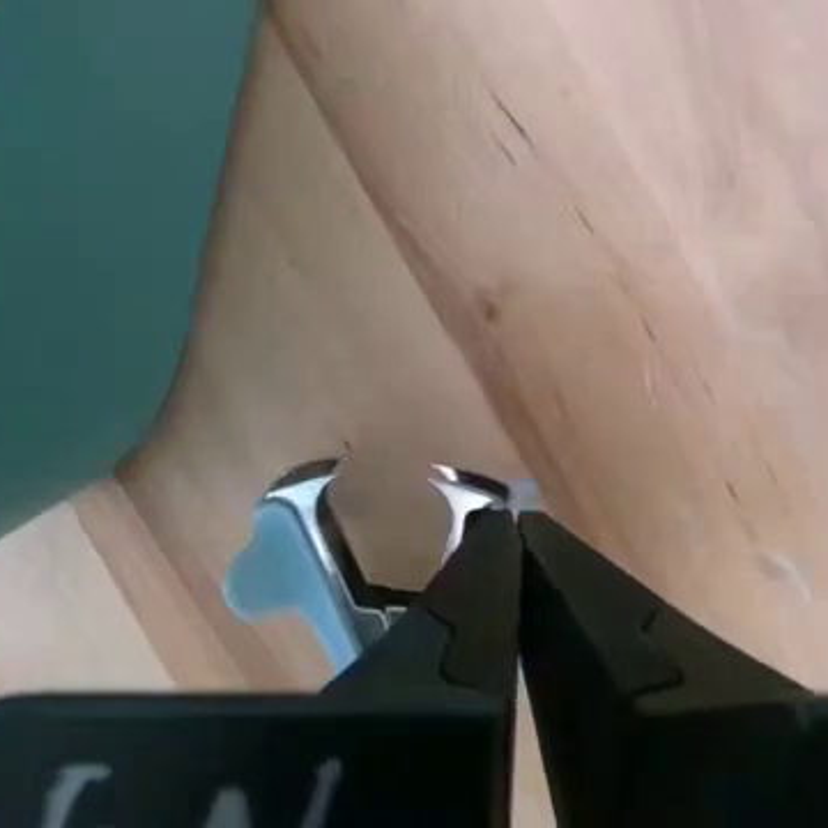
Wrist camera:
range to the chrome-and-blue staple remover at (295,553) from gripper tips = 5.4 cm
